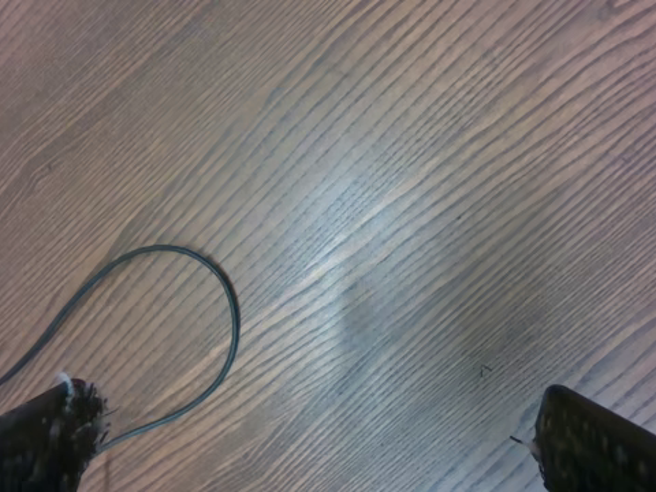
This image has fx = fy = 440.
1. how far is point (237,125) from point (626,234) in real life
I get 27.7 centimetres.
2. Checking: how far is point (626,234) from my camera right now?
28.4 centimetres, roughly.
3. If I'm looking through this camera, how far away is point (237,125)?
I'd estimate 33.2 centimetres.
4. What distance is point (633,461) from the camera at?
That's 6.8 centimetres.
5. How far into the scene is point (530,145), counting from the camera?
That's 29.6 centimetres.
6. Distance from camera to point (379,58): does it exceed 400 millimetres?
no
